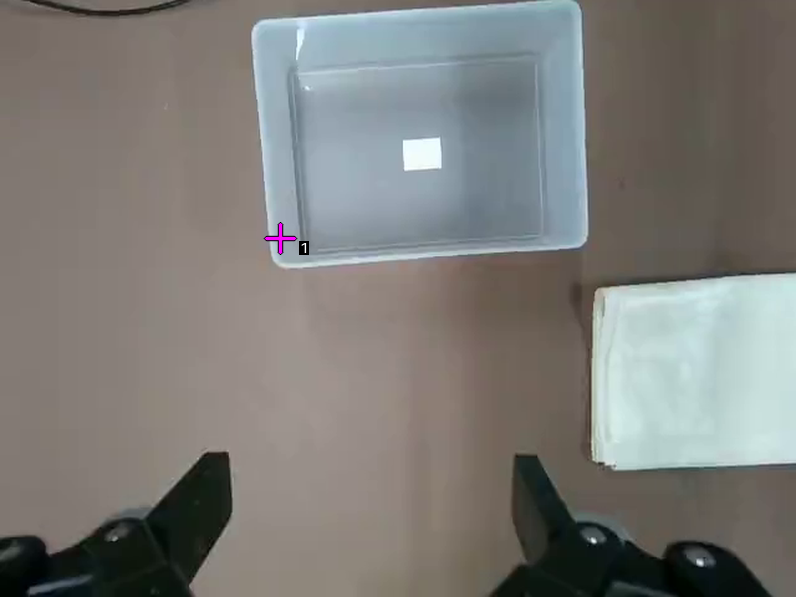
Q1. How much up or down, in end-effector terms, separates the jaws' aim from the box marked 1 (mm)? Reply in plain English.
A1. From the hand camera's perspective, the box marked 1 is offset from the gripper centerline by 76 mm up.

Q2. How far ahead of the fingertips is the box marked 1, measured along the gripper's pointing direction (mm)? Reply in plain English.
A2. To be level with the box marked 1, the gripper must still advance 372 mm.

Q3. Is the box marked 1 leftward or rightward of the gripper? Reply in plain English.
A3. From the hand's current position, the box marked 1 is to the left.

